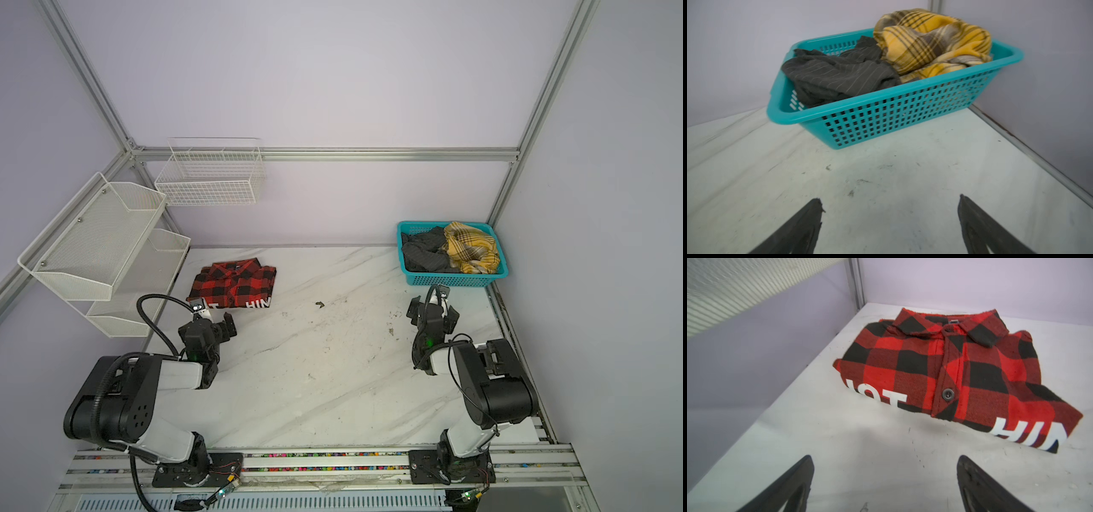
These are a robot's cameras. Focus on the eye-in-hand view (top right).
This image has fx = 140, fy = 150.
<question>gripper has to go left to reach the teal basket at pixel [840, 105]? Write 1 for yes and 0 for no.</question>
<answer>1</answer>
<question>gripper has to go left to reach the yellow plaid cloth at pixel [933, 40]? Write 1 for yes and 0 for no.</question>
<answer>0</answer>
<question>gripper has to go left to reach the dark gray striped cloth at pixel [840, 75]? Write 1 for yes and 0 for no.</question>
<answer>1</answer>
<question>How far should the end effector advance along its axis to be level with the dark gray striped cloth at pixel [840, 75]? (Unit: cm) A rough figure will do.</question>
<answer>Something like 16 centimetres.</answer>
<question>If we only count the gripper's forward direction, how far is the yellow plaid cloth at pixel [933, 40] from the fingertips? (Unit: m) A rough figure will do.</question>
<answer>Close to 0.22 metres.</answer>
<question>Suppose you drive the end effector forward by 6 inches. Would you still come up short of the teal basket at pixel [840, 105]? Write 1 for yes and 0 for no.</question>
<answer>0</answer>
